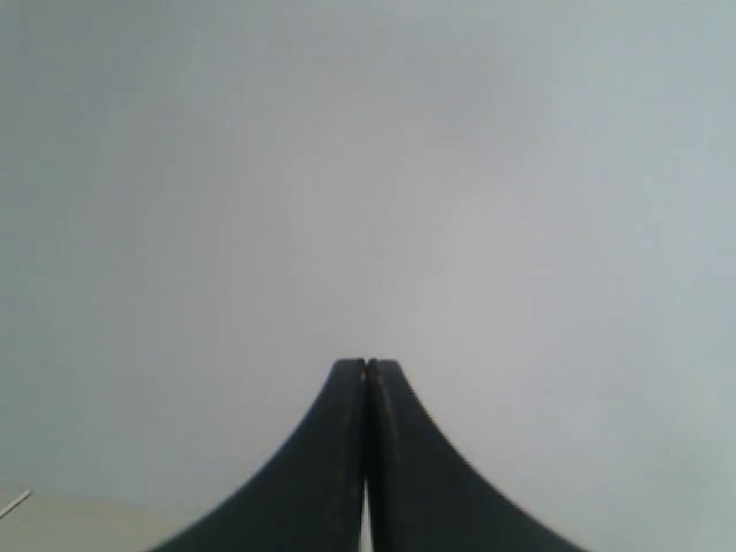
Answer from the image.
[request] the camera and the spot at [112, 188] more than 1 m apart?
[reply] No
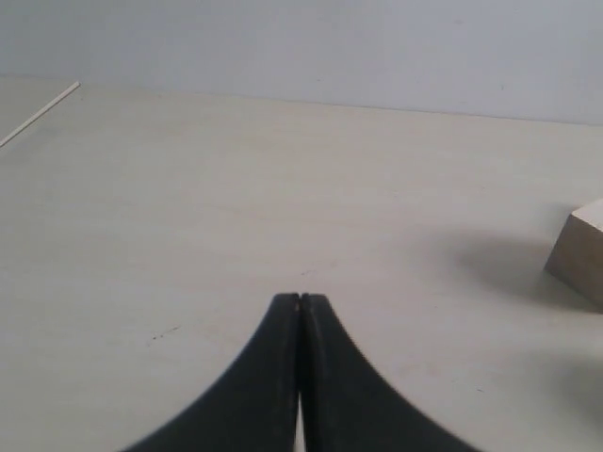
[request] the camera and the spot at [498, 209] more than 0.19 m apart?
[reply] Yes
